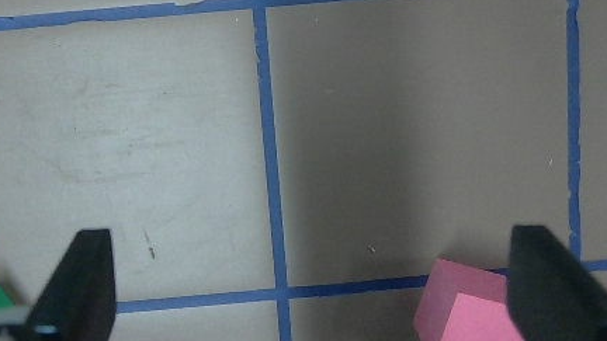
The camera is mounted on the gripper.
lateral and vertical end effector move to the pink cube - 5.3 inches right / 8.4 inches down.
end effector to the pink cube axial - 11.5 inches.
